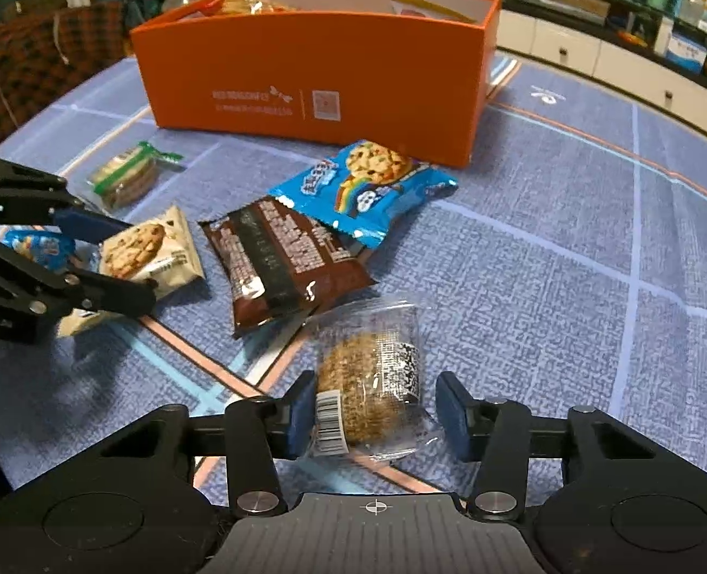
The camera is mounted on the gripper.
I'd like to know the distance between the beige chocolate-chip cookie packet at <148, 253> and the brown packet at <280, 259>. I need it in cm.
They're about 7.4 centimeters apart.

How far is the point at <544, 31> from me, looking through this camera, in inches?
I'd estimate 42.5 inches.

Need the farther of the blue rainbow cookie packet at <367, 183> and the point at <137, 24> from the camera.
The farther one is the point at <137, 24>.

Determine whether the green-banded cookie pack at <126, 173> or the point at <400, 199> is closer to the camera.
The point at <400, 199>, it seems.

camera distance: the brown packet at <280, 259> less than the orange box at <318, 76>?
yes

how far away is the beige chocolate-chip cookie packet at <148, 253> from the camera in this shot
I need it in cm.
Somewhere near 19.3 centimeters.

